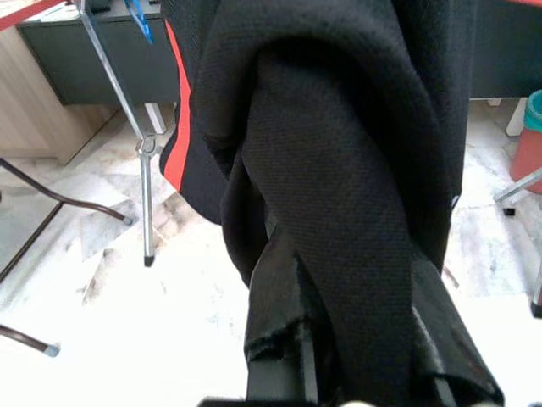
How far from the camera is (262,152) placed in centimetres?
6.0

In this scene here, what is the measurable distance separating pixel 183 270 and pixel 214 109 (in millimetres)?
1032

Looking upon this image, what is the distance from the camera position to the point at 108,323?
3.070ft

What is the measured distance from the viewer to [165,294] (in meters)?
0.983

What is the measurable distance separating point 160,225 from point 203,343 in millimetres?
472

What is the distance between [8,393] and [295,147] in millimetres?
1118

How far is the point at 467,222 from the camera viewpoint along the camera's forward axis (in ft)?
3.468

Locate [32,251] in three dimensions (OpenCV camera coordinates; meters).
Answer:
(-0.821, 0.178, 1.162)

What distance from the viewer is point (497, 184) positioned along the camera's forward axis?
3.819 feet

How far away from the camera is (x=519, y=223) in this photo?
1037 mm

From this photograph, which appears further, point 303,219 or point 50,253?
point 50,253

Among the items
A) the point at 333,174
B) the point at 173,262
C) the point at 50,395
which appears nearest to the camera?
the point at 333,174

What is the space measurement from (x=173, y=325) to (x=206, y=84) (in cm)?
95.6

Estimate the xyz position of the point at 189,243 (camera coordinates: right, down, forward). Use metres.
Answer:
(-0.273, 0.145, 1.115)

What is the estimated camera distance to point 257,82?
60mm

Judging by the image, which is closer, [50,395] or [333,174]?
[333,174]

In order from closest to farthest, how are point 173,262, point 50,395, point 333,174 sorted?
point 333,174, point 50,395, point 173,262

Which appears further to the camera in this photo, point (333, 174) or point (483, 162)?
point (483, 162)

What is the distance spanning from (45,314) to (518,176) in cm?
152.7

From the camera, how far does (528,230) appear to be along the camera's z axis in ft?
3.333

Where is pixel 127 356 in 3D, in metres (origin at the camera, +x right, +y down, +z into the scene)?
(-0.370, 0.399, 0.866)

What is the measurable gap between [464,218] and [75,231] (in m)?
1.310

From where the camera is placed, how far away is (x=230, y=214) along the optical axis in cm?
9.2
